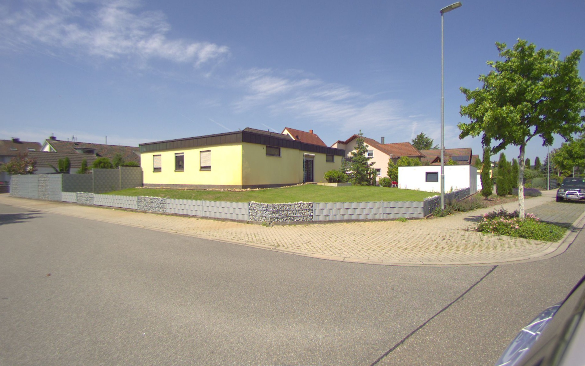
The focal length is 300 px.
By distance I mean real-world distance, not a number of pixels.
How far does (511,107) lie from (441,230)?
169 inches

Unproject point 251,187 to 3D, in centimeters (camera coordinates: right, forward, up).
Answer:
(-239, 1936, -50)

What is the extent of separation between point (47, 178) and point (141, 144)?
695 centimetres

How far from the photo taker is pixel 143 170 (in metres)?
25.4

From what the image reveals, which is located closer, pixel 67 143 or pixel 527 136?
pixel 527 136

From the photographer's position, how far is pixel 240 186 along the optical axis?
18.8 metres

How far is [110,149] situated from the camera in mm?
53092

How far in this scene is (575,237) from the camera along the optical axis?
802cm

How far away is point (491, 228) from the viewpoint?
28.6 ft

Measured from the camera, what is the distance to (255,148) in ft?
64.4

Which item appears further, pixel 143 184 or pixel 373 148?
pixel 373 148

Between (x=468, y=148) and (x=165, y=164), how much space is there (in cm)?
7293

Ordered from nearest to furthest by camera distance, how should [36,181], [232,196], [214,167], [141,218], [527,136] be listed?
[527,136]
[141,218]
[232,196]
[214,167]
[36,181]

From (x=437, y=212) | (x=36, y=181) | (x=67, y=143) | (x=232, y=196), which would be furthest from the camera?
(x=67, y=143)

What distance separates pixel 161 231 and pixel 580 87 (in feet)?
41.9

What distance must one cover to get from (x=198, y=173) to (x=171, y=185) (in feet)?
10.9

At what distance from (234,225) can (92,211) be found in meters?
9.78

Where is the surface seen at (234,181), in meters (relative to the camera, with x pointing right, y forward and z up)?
(-3.38, 19.03, -0.14)

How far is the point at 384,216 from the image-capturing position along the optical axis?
10677 millimetres

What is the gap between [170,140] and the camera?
75.3 feet

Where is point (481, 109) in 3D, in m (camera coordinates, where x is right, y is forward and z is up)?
(5.72, 8.97, 2.01)

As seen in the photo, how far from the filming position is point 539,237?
7.82m

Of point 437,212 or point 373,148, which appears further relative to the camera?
point 373,148
